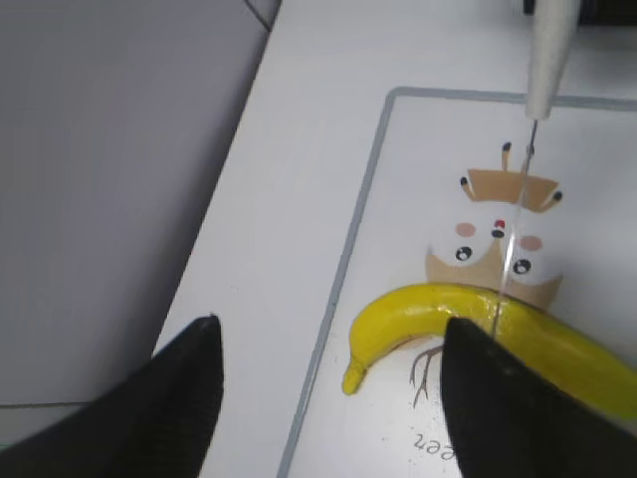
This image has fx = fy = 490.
Where along the depth axis is the board at x=418, y=179, counting from the camera? Reply in plain English.
=> The camera sees the board at x=418, y=179 at a depth of 37.0 centimetres.
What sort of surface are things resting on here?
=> They rest on a pale, flat surface with a grey-outlined area that has a cartoon animal face printed on it.
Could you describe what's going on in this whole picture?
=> A yellow banana lies on a white surface decorated with a cartoon animal face and a grey border line. A thin, pale rod with a thicker whitish end reaches down from the top right. Two dark, blurry gripper fingers show at the bottom.
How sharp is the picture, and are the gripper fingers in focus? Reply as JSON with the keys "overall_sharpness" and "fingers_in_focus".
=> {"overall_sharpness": "somewhat soft", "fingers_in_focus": false}
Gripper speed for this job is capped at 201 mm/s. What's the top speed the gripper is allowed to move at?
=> 201 mm/s
Can you tell how far the spot at pixel x=503, y=263 is from the camera? Reply in plain English.
=> By my estimate, the spot at pixel x=503, y=263 is 32.9 centimetres from the camera.
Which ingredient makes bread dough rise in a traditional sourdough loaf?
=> A sourdough starter with wild yeast
How far into the scene is the spot at pixel x=85, y=414, counting from the camera? Reply in plain English.
=> Along the camera's viewing axis, the spot at pixel x=85, y=414 is 7.7 centimetres out.
Judge whether the spot at pixel x=139, y=449 lies more than 3 centimetres away from the camera.
=> Yes
